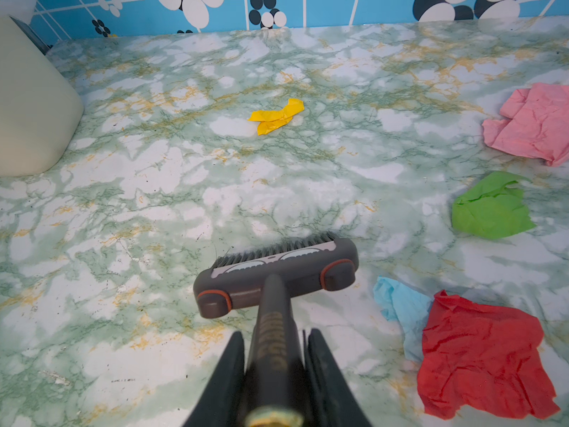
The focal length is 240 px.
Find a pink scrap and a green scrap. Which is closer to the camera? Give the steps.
Pink scrap: at (548, 113), depth ≈ 28.2 cm
Green scrap: at (489, 211), depth ≈ 25.5 cm
Depths: 25.5 < 28.2
Closer: green scrap
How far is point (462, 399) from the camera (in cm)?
19.4
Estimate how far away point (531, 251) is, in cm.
25.0
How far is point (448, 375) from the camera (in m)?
0.20
